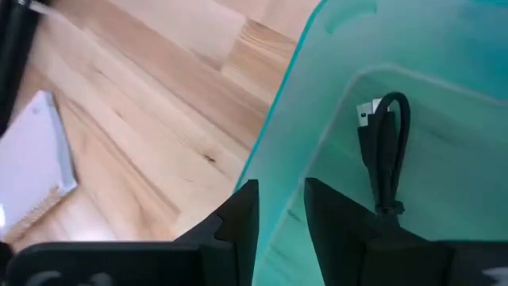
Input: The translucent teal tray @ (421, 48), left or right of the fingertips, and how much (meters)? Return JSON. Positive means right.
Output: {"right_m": 0.075}
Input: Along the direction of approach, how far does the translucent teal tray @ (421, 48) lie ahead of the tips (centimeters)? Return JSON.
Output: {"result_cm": 4.5}
